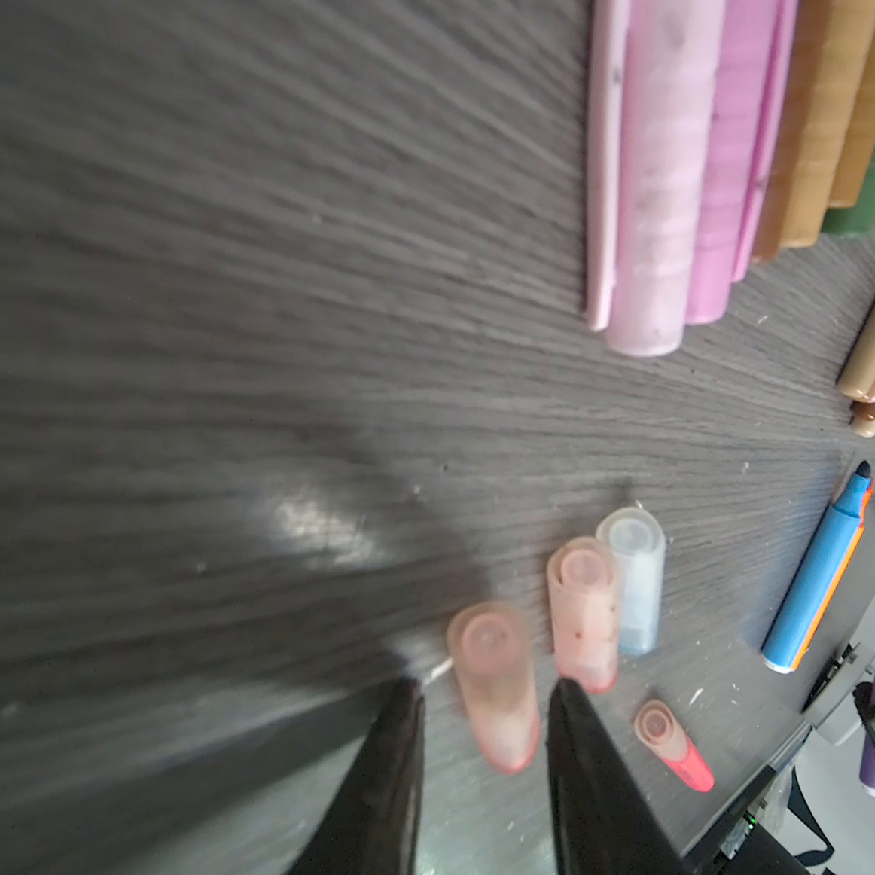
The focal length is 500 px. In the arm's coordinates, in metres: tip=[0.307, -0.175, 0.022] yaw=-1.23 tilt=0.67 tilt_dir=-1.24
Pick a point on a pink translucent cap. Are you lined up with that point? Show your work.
Pink translucent cap: pixel (487, 637)
Going straight down, the gripper lands at: (474, 710)
Error right in the image ≈ 0.007 m
Error up in the image ≈ 0.009 m
Image right, in the arm's axes = (cos(yaw), sin(yaw)) = (cos(-1.23), sin(-1.23)) = (0.334, -0.942)
Image up, in the arm's axes = (-sin(yaw), cos(yaw)) = (0.942, 0.334)
Move = error right · image right + error up · image up = 0.007 · (0.334, -0.942) + 0.009 · (0.942, 0.334) = (0.011, -0.004) m
Goal = tip + move = (0.307, -0.175) + (0.011, -0.004) = (0.318, -0.179) m
Distance to move = √(0.011² + (-0.004)²) = 0.012 m
Lined up (within 0.02 m)? 0.012 < 0.02, so yes
